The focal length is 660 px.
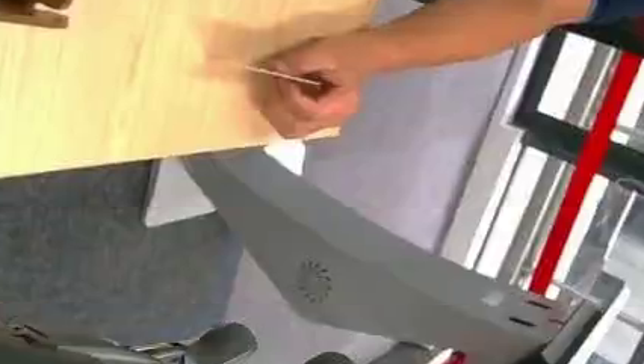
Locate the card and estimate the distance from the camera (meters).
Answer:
(281, 74), 0.582 meters

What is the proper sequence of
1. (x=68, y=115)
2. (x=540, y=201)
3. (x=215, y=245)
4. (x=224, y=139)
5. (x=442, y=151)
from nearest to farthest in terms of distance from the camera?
(x=68, y=115), (x=224, y=139), (x=215, y=245), (x=442, y=151), (x=540, y=201)

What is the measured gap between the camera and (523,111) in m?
3.397

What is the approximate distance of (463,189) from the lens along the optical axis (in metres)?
3.504

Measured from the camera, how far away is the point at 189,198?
1720 millimetres

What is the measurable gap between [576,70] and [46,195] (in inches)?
111.65

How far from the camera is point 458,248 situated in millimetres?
3502

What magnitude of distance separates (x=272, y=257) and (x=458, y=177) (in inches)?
83.89

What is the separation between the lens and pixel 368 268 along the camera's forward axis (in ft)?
4.280

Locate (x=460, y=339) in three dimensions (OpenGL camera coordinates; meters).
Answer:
(0.254, -0.289, -1.209)

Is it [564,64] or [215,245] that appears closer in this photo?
[215,245]

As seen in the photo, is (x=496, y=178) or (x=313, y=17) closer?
(x=313, y=17)

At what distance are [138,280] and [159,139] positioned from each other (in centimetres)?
132.6

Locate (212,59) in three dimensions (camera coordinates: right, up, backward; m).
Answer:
(-0.087, 0.097, -0.517)

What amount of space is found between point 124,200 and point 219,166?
25.9 cm

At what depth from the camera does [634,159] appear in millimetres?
3028

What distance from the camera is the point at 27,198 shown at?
52.81 inches

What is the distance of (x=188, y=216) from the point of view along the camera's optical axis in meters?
1.756
